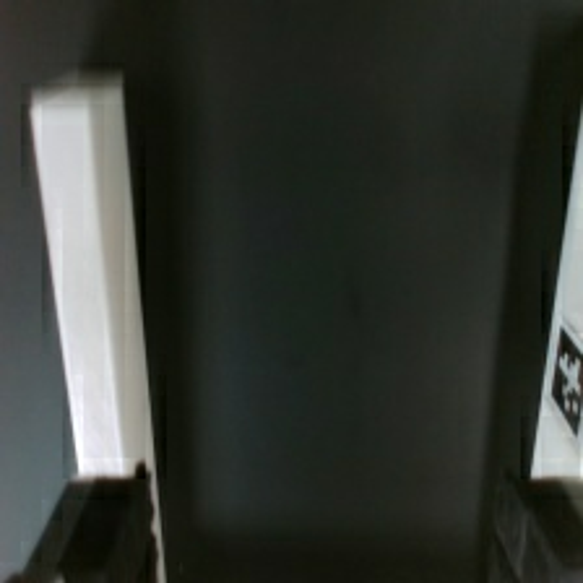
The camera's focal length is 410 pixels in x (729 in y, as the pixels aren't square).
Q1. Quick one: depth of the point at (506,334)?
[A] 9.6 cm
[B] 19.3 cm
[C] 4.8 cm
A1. [B] 19.3 cm

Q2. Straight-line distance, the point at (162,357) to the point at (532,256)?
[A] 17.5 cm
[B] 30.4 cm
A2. [A] 17.5 cm

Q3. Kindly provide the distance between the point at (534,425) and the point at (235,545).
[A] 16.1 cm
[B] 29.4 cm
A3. [A] 16.1 cm

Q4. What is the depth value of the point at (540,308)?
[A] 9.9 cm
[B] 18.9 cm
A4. [B] 18.9 cm

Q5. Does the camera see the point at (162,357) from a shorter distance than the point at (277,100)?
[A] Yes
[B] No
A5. [B] No

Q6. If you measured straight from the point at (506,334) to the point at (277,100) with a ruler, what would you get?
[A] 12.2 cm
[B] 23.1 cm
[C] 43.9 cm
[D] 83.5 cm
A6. [A] 12.2 cm

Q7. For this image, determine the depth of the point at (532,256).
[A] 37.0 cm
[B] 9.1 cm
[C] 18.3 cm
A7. [C] 18.3 cm

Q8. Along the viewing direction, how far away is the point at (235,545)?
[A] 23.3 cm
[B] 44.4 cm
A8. [A] 23.3 cm

